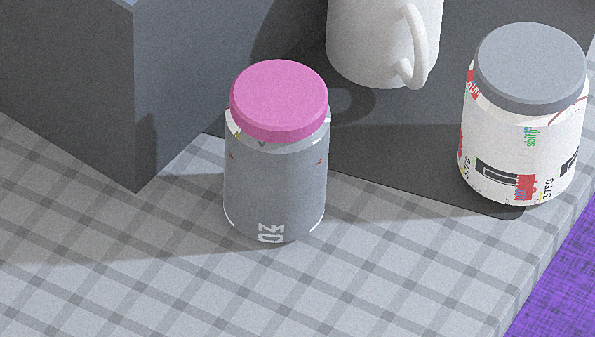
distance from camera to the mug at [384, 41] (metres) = 1.81
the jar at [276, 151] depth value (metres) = 1.68
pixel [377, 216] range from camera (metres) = 1.77
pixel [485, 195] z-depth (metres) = 1.77
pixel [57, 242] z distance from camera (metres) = 1.74
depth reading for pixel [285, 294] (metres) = 1.72
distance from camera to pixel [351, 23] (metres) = 1.81
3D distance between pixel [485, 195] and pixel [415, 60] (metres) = 0.10
